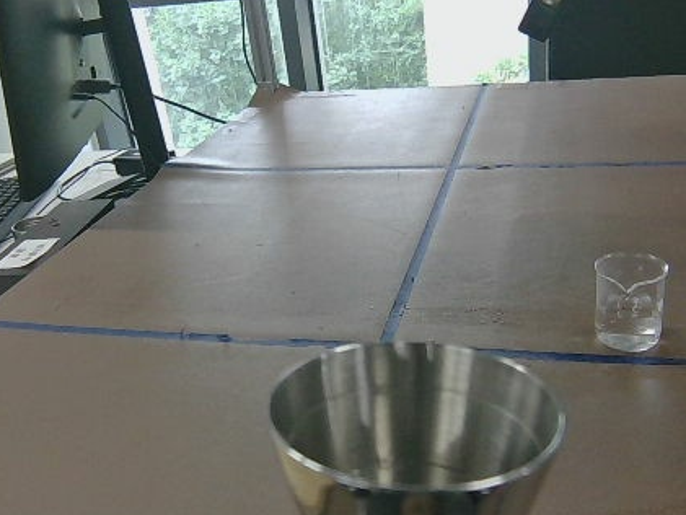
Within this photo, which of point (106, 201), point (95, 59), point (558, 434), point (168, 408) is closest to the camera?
point (558, 434)

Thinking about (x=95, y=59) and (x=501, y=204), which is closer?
(x=501, y=204)

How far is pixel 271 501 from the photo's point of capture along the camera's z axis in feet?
1.49

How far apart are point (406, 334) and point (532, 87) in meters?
0.75

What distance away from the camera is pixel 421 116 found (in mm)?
1149

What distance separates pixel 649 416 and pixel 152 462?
0.32 metres

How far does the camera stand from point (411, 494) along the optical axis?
6.94 inches

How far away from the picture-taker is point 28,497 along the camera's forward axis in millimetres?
482

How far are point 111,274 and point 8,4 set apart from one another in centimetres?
31.3

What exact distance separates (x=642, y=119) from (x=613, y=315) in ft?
1.81

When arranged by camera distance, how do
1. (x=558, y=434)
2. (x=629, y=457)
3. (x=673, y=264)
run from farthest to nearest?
(x=673, y=264) → (x=629, y=457) → (x=558, y=434)

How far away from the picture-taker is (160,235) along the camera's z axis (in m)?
0.84

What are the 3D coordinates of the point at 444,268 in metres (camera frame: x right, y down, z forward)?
(0.093, 0.010, 0.699)

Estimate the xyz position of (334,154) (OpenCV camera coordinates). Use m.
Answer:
(-0.011, -0.141, 1.033)

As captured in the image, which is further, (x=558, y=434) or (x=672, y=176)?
(x=672, y=176)

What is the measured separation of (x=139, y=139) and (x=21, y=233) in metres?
0.22

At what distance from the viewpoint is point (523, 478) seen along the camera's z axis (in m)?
0.18

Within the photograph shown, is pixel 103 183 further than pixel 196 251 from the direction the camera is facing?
Yes

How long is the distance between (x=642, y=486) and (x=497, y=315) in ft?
0.68

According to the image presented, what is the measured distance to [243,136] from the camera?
116.4 cm

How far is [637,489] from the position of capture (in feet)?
1.40

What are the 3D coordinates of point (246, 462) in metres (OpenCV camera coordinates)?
(-0.062, 0.132, 0.488)

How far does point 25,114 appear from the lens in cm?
85.3
